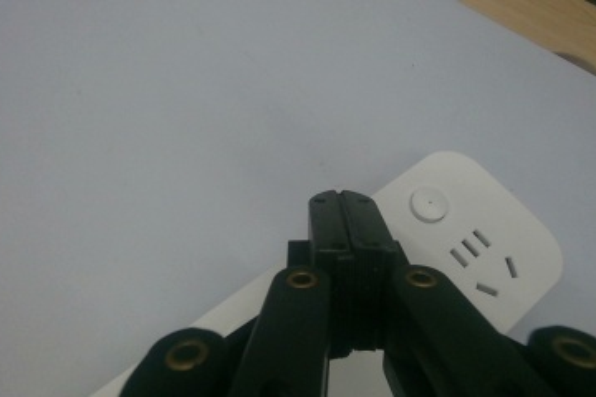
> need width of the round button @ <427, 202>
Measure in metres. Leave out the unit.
0.014
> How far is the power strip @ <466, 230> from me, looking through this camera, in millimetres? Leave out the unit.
137
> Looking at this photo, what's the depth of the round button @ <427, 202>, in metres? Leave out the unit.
0.140
